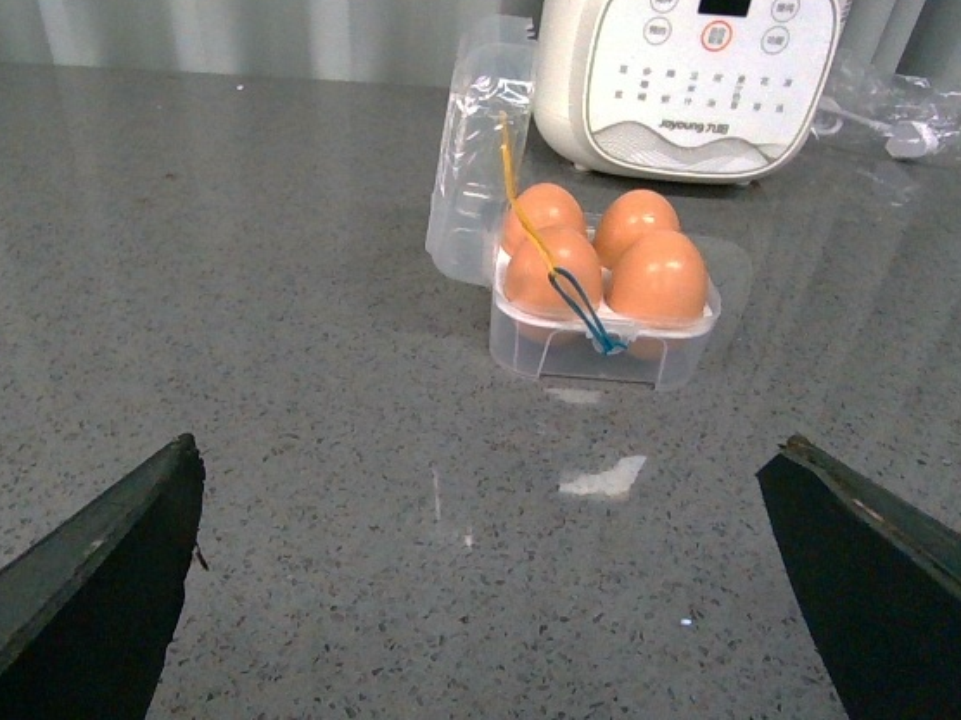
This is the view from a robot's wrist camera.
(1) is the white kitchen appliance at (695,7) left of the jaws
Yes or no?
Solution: No
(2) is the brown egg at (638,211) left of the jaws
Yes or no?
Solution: No
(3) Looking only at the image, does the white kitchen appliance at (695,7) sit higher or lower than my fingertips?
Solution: Higher
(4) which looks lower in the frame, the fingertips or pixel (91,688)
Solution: Pixel (91,688)
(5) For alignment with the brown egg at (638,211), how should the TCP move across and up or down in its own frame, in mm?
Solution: 97 mm right / 53 mm down
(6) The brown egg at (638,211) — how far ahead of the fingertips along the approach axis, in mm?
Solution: Around 237 mm
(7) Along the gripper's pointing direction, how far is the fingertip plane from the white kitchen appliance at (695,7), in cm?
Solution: Around 39.3 cm
